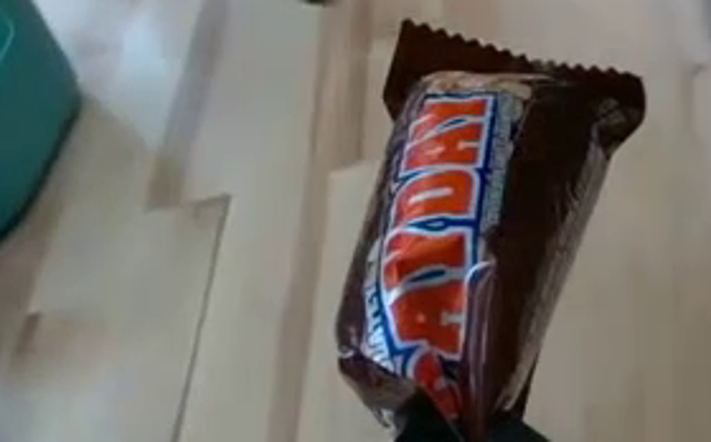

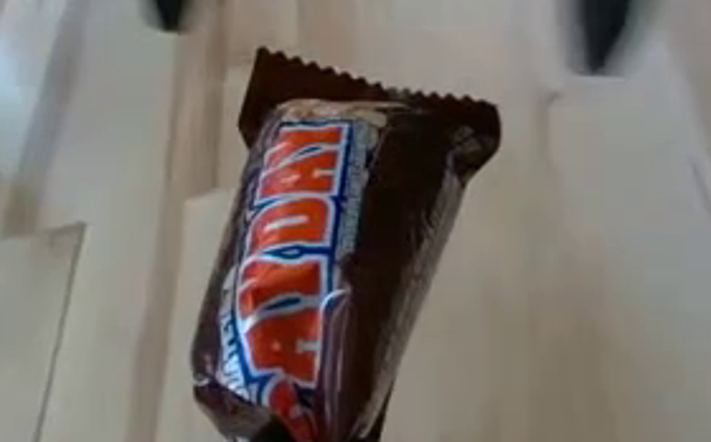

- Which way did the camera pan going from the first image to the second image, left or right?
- Right.
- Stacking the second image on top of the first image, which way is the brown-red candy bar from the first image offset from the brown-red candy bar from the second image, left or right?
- Right.
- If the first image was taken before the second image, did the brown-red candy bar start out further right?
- Yes.
